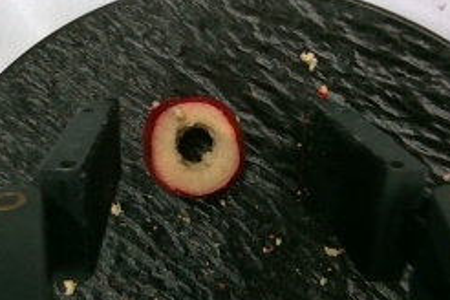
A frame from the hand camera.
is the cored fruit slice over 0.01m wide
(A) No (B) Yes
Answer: B
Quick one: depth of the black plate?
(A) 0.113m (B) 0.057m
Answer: A
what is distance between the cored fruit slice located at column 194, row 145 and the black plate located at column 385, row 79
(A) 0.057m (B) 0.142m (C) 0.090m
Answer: A
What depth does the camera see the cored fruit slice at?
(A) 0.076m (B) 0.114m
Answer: B
